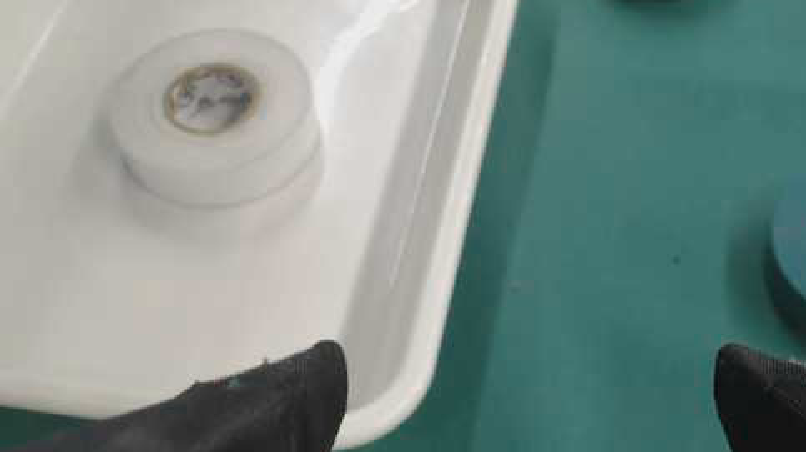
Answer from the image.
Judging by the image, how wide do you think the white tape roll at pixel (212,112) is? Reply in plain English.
Maybe 74 mm.

